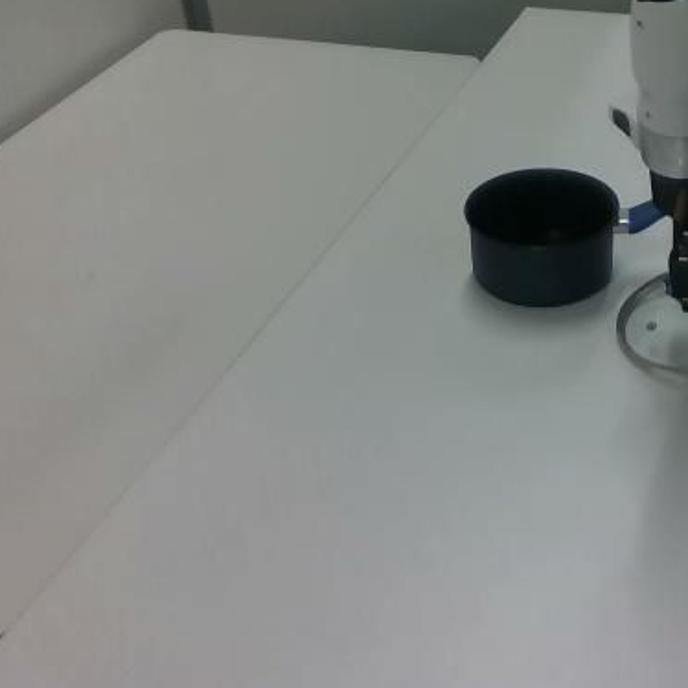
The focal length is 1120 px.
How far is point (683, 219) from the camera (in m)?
1.017
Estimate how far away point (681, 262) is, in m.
1.017
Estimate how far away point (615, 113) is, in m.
1.030
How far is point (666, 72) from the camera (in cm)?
90.0
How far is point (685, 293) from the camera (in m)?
1.055
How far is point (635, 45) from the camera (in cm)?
90.8
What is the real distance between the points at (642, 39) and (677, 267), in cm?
22.4
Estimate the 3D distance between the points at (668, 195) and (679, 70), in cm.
14.2
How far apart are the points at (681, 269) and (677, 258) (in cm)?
1.1
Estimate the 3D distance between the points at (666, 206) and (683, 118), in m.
0.108
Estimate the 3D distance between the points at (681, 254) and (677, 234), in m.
0.021
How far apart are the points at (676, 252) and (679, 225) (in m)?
0.044
